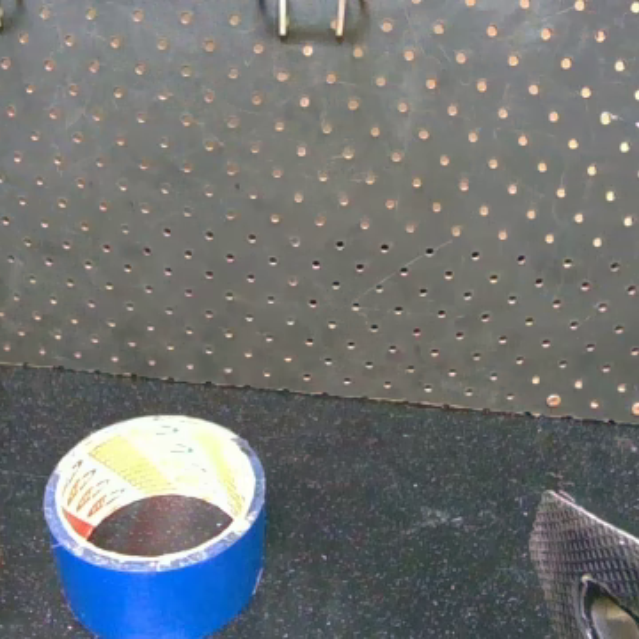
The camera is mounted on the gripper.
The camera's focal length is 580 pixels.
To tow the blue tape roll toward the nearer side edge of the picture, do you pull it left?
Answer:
yes
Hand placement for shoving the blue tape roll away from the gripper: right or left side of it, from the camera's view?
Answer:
right
